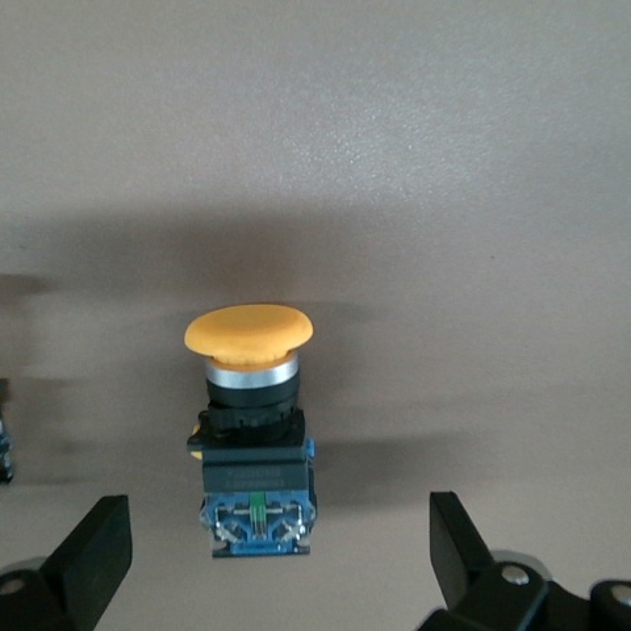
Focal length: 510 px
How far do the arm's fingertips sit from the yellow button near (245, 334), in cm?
5.7cm

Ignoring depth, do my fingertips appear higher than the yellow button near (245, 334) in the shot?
no

